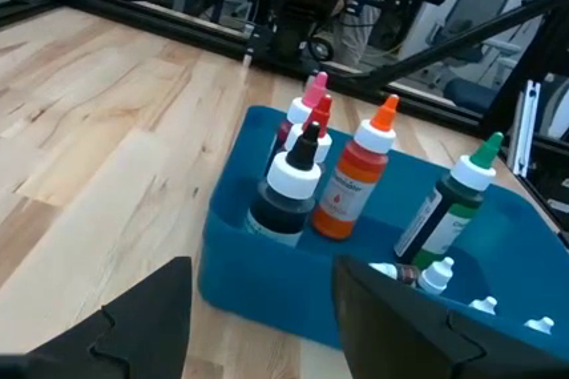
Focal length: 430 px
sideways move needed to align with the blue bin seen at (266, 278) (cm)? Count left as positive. -1.2
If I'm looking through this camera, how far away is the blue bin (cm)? 24.3
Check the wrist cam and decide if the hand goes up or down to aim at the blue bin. down
